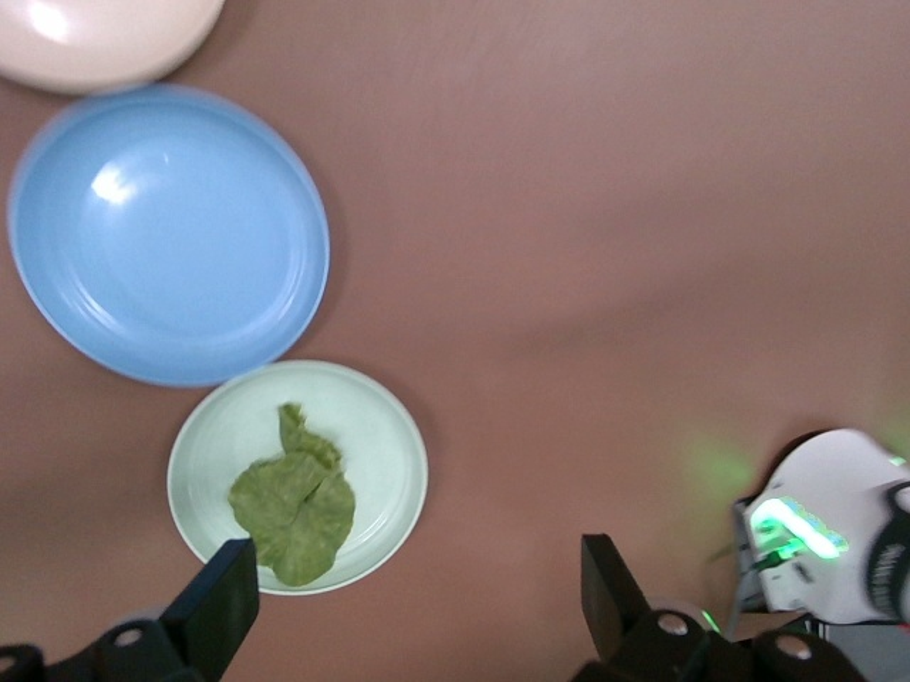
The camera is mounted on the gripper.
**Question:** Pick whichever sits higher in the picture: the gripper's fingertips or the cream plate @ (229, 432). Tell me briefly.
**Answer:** The cream plate @ (229, 432) is higher in the picture.

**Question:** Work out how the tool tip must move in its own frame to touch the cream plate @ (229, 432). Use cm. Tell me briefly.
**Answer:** It's 15.9cm left, 3.6cm down and 24.8cm forward in the gripper's frame.

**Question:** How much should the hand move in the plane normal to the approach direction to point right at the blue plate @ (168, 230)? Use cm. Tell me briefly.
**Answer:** Shift 18.4cm left and 11.1cm up.

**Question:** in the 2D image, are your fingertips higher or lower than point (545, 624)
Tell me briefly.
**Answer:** The fingertips are higher in the 2D image.

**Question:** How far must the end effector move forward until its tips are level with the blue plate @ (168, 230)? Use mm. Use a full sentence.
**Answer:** The approach-axis offset between the TCP and the blue plate @ (168, 230) is 224mm.

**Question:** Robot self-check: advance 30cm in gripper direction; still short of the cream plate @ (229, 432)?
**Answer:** no

